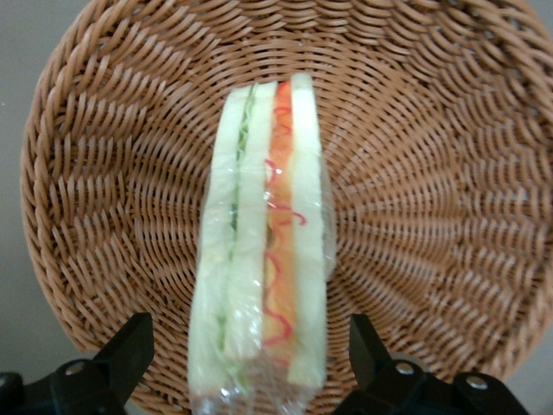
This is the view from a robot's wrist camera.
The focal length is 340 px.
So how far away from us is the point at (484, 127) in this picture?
18 cm
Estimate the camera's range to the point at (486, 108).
18 cm
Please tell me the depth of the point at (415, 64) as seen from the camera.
18 cm
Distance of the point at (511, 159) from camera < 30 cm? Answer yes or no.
yes
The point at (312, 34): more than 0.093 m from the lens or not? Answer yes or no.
yes
